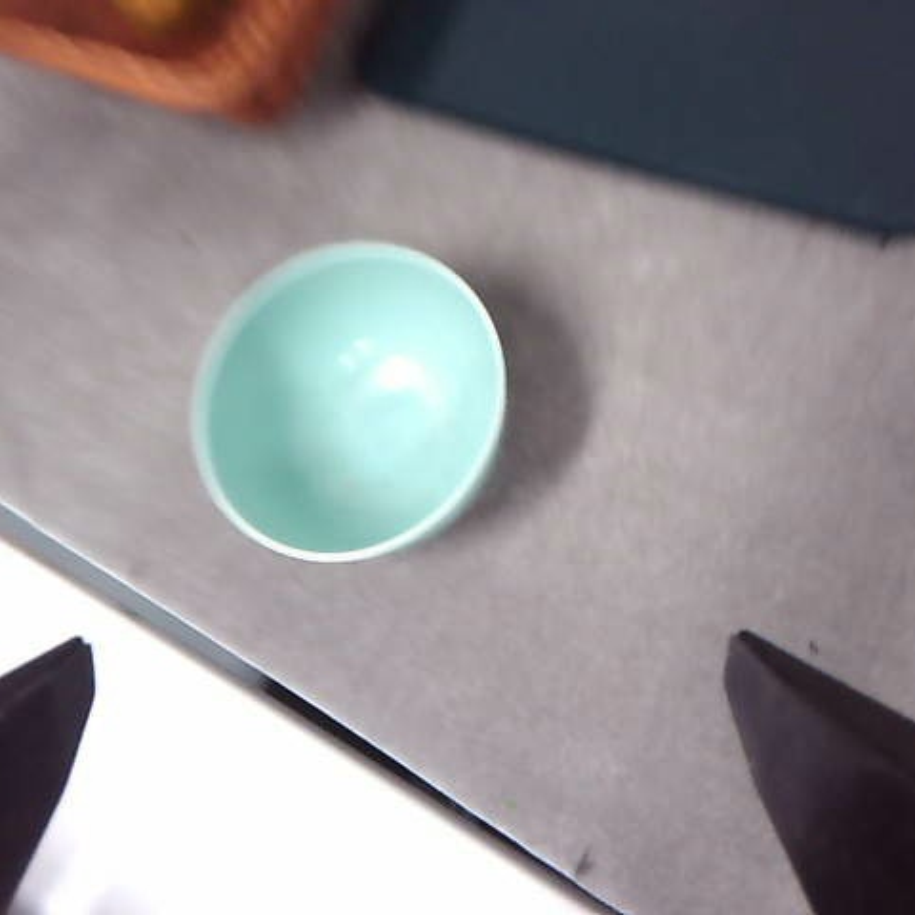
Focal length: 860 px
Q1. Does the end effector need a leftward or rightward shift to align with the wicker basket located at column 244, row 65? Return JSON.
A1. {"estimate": "left"}

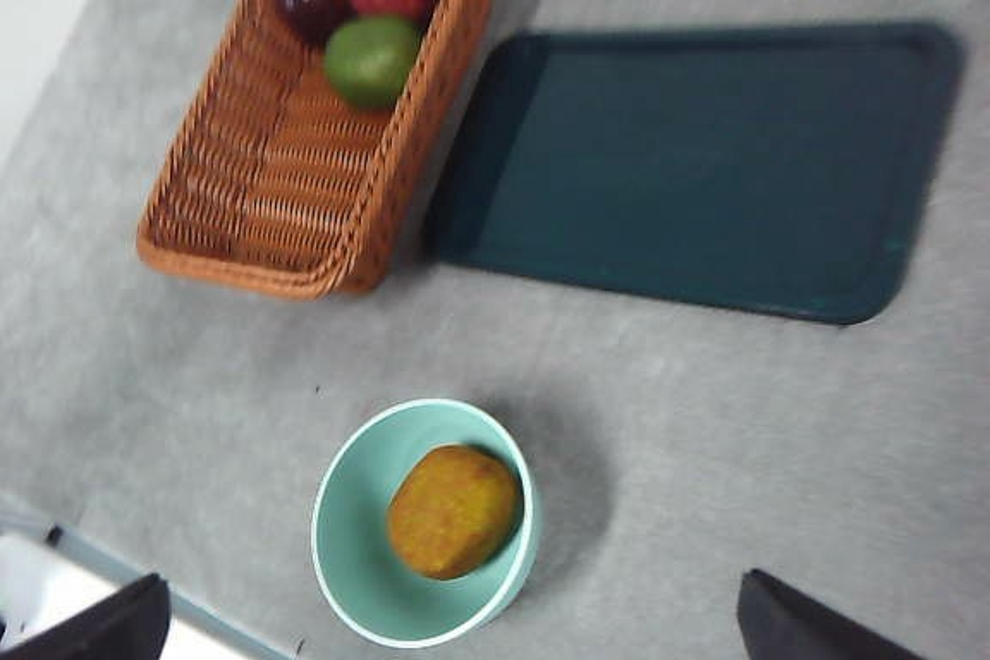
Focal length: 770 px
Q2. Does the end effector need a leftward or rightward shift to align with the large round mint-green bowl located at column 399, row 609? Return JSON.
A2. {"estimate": "left"}

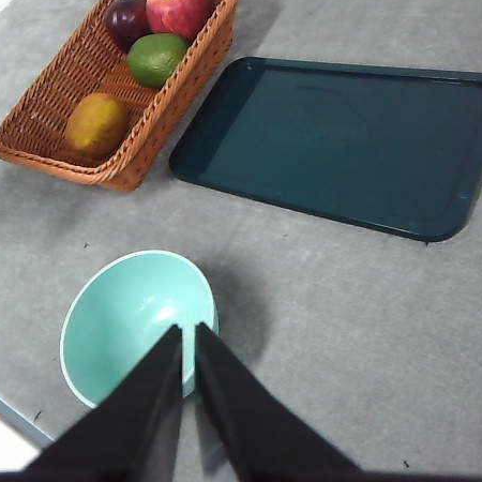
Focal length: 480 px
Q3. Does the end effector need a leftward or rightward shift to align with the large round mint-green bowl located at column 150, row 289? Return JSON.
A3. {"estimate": "left"}

